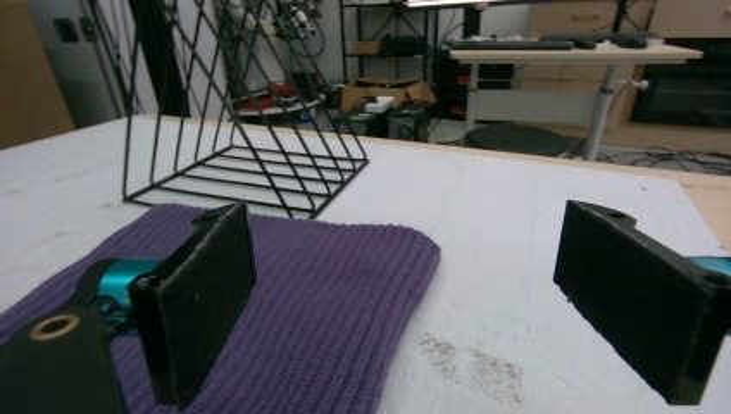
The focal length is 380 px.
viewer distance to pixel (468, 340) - 0.19 metres
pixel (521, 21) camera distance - 2.62 metres
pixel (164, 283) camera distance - 0.06 metres
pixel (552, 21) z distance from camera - 2.19 metres
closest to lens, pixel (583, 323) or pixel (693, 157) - Pixel (583, 323)
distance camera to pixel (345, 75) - 3.28 metres
